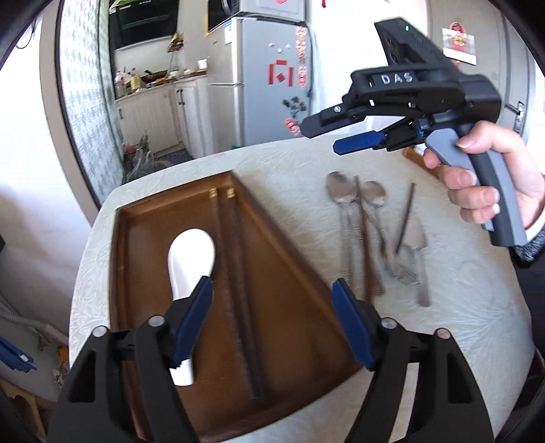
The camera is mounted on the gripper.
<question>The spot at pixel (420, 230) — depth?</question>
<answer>About 230 mm from the camera.</answer>
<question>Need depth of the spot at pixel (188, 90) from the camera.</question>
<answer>Looks like 1080 mm.</answer>
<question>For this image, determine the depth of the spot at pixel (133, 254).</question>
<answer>Its depth is about 193 mm.</answer>
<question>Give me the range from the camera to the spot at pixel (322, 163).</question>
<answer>Roughly 363 mm from the viewpoint.</answer>
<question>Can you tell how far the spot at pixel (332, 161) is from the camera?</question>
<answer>370 mm.</answer>
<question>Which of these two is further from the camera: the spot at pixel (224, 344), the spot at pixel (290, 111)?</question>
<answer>The spot at pixel (290, 111) sits farther back.</answer>
